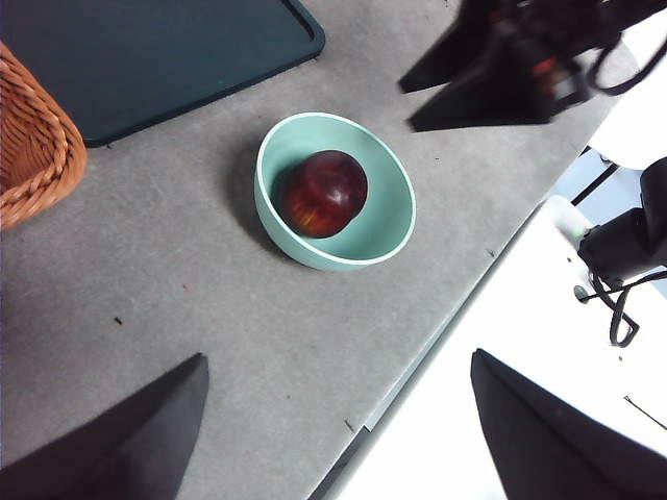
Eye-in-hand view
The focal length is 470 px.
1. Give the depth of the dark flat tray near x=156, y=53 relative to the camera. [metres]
Approximately 0.367 m.
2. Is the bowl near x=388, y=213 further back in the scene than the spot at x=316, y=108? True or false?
False.
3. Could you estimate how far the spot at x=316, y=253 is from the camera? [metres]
Approximately 0.305 m.
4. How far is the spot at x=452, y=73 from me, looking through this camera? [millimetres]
Approximately 331 mm.
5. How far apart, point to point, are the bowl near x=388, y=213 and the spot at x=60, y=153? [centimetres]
Approximately 21.8 cm.
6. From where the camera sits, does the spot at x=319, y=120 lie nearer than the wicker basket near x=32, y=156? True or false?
False.
